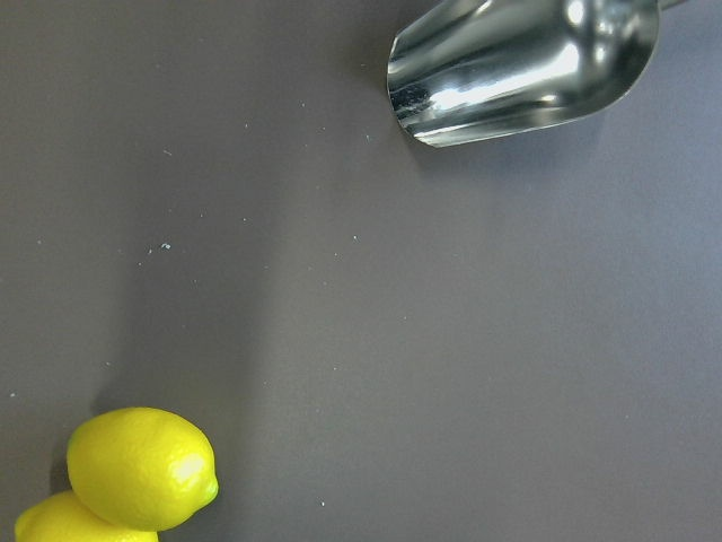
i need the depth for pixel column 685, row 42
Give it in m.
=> Roughly 0.32m.
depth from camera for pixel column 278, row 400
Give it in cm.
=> Maybe 34cm.
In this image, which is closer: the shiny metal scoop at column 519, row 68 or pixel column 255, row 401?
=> The nearer one is the shiny metal scoop at column 519, row 68.
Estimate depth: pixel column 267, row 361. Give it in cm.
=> Close to 34cm.
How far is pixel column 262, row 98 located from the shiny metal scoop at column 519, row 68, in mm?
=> ~153mm
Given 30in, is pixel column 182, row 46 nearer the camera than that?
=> Yes
